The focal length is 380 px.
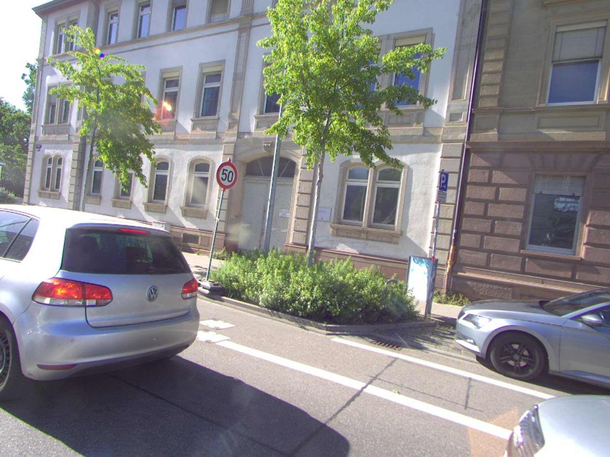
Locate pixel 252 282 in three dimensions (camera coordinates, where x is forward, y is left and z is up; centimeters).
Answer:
(775, 109, -108)

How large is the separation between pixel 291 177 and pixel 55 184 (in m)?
15.0

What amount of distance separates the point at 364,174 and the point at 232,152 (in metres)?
5.44

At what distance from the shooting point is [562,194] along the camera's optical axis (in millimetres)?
9973

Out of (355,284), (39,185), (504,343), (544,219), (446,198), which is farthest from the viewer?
(39,185)

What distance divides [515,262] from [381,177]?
441 cm

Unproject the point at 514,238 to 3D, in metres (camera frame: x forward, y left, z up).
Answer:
(10.20, -5.48, -0.26)

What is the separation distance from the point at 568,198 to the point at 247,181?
1029 centimetres

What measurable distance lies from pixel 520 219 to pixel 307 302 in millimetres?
6507

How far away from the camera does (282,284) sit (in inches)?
292

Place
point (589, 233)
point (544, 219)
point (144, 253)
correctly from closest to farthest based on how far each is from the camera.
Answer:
1. point (144, 253)
2. point (589, 233)
3. point (544, 219)

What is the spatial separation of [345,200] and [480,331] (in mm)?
7450

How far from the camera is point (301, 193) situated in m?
13.2

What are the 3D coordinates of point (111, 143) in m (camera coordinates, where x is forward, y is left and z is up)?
(11.72, 6.17, 2.62)

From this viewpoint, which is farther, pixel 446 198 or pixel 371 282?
pixel 446 198

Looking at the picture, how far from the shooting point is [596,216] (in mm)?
9461

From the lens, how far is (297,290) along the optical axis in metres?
7.28

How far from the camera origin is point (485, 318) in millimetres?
5989

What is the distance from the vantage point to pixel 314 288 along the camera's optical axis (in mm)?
7294

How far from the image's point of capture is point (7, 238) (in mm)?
2979

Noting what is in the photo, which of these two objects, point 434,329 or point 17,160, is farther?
point 17,160

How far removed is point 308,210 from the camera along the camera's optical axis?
512 inches

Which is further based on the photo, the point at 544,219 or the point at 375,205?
the point at 375,205
